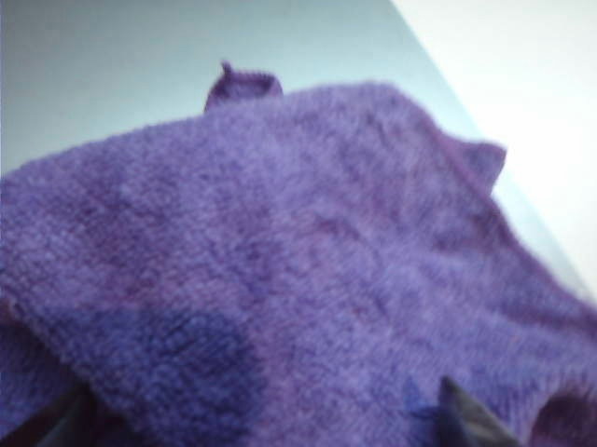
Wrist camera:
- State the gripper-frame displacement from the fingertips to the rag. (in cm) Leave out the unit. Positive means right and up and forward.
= [0.2, 1.8, 3.1]
